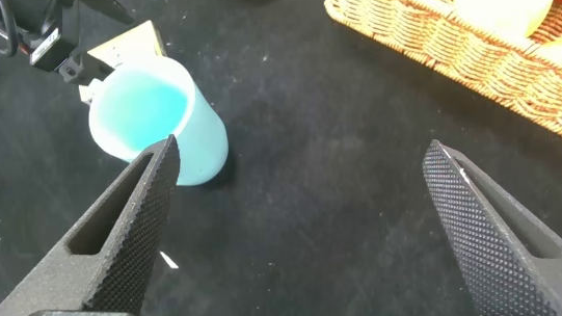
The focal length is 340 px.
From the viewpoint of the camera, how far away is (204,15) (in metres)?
0.374

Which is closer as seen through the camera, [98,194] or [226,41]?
[98,194]

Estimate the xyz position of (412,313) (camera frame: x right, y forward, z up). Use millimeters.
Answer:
(93, 234, -109)

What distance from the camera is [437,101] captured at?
11.29 inches

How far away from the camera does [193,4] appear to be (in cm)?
38.3

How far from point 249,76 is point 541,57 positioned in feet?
0.752

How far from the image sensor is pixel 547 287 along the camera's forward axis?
0.211 ft

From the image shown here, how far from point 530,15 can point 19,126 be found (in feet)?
1.626

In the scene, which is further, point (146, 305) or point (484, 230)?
point (146, 305)

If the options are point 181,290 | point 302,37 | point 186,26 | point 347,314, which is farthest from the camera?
point 186,26

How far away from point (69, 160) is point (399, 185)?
0.321 m

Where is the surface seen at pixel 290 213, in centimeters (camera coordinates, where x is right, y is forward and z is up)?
(0.8, 27.8, -4.6)

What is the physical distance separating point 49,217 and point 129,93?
170mm

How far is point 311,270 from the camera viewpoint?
25.8cm

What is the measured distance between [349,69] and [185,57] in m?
0.172

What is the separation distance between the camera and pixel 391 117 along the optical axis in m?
0.290

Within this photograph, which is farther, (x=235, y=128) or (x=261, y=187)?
(x=235, y=128)

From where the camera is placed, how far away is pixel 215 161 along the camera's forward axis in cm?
28.4

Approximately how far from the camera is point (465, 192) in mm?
91

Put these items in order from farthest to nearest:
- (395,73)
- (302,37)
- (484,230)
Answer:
(302,37)
(395,73)
(484,230)

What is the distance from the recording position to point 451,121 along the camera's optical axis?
0.278 meters

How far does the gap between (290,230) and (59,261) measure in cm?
20.9

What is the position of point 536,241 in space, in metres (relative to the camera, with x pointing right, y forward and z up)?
(0.058, 0.076, -0.019)
